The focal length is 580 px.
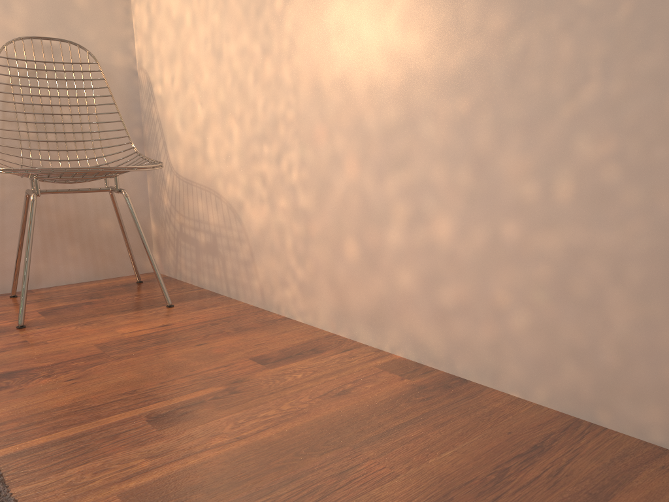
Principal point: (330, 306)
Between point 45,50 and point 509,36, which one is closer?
point 509,36

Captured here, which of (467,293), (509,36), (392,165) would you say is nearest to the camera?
(509,36)

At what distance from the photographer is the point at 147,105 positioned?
2297 millimetres

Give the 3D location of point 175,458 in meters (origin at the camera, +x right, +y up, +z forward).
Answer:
(-0.26, -0.26, 0.98)

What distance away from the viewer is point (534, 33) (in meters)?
1.05

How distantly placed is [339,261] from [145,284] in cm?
105

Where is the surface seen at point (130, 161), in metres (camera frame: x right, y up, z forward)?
(-0.82, 0.60, 2.36)

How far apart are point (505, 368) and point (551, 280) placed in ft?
0.73

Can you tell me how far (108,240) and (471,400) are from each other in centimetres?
174

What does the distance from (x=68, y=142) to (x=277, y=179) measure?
998 mm

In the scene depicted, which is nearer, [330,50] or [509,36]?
[509,36]

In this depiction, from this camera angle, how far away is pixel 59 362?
144 centimetres

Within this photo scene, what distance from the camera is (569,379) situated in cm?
112

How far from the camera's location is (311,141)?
5.17 ft

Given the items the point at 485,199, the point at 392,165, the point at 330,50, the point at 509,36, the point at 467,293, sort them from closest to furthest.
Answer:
the point at 509,36, the point at 485,199, the point at 467,293, the point at 392,165, the point at 330,50

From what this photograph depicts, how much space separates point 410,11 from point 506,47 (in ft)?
0.88

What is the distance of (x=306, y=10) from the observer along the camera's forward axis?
59.1 inches

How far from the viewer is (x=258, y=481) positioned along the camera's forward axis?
91 cm

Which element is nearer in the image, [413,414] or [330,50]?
[413,414]

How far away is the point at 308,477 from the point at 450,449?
26 cm

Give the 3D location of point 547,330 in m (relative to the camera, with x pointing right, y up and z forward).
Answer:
(0.43, -0.05, 1.13)

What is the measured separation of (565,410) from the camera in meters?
1.14

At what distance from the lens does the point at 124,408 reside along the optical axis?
1175 mm
